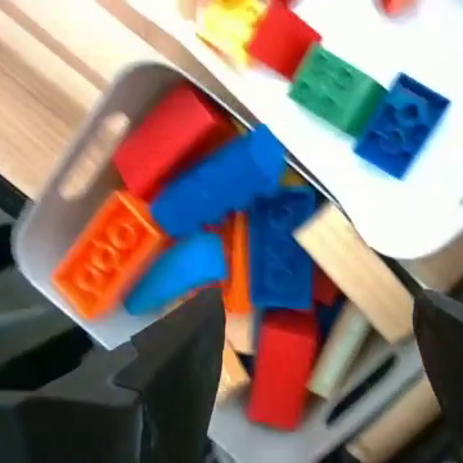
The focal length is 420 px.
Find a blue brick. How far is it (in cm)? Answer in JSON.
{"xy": [404, 120], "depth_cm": 22.9}
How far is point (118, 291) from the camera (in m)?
0.225
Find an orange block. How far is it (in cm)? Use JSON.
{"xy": [118, 245], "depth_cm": 21.6}
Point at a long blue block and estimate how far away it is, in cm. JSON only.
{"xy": [190, 265], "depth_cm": 21.6}
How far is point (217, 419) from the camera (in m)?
0.237
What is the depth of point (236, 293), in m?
0.228
